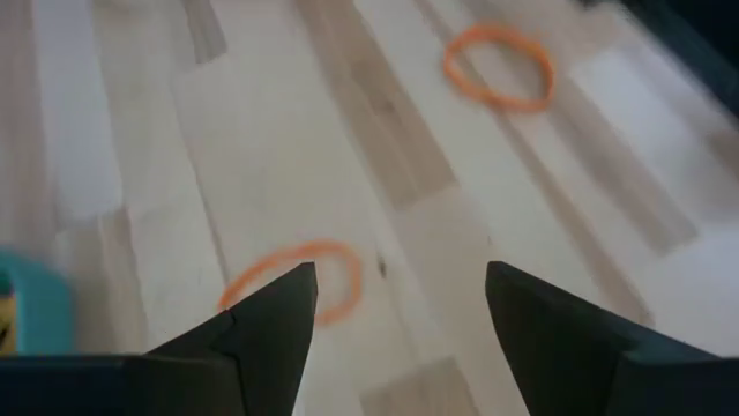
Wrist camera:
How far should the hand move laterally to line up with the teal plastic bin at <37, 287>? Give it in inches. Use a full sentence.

To line the gripper up with the teal plastic bin at <37, 287>, it needs to move 6.6 inches left.

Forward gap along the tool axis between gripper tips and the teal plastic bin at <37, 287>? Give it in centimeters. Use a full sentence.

Measured along the approach axis, the fingertips are short of the teal plastic bin at <37, 287> by 5.4 centimeters.

